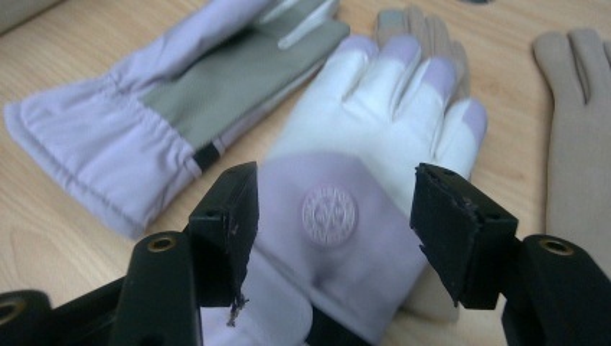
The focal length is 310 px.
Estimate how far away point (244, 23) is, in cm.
21.0
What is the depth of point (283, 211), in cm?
15.3
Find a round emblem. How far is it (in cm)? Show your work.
Pixel: (329, 212)
Edges: (329, 186), (329, 247)
Size in the image = 247 - 186 = 61 px
Real size ≈ 2.9 cm
Depth = focal length * real size / size in the image = 310 * 2.9 / 61 = 14.7 cm
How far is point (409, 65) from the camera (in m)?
0.19
